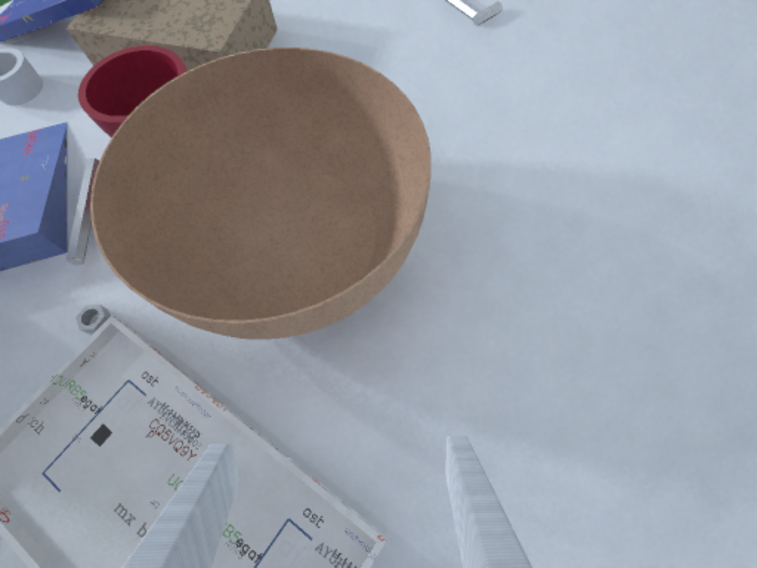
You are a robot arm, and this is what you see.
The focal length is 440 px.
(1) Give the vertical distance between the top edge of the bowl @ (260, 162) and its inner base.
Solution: Around 6 centimetres
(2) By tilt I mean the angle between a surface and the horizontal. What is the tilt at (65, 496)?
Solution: Around 0 degrees
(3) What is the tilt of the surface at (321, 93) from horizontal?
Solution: Around 78 degrees
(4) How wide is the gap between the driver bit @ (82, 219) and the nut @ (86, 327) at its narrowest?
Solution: Around 3 centimetres
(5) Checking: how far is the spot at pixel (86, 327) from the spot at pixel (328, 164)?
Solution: Around 15 centimetres
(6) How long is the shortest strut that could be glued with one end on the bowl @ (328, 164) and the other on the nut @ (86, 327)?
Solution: Around 4 centimetres
